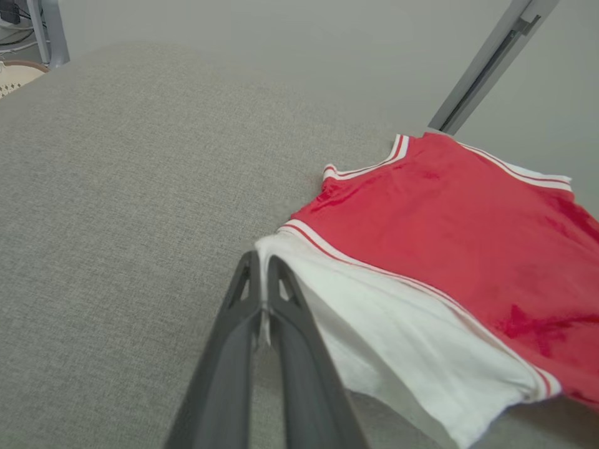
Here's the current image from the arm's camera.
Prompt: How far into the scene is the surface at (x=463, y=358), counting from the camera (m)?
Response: 0.126 m

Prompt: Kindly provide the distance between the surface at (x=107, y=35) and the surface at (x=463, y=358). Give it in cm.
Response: 96.4 cm

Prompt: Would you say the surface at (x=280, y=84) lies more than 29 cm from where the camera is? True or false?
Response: True

